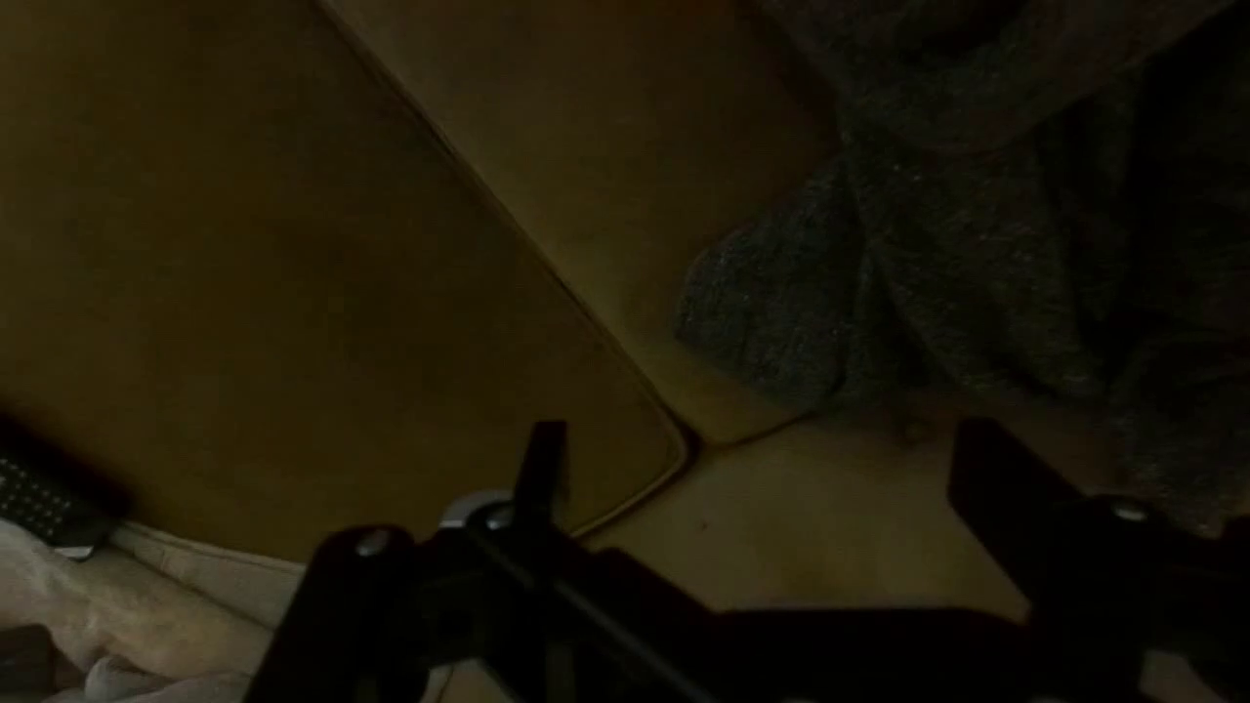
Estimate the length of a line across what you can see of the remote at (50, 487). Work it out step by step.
True span ≈ 5.8 cm
Edges: (25, 530), (70, 453)
Apparent span = √((70 - 25)² + (530 - 453)²) = 89 px
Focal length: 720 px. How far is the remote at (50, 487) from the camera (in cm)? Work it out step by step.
Depth = focal length × true span / apparent span = 720 × 5.8 / 89 = 46.9 cm
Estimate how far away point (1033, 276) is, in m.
0.30
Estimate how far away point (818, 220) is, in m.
0.39
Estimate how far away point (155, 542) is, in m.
0.52
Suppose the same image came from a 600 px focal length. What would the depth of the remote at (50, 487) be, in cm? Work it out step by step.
Depth = focal length × true span / apparent span = 600 × 5.8 / 89 = 39.1 cm
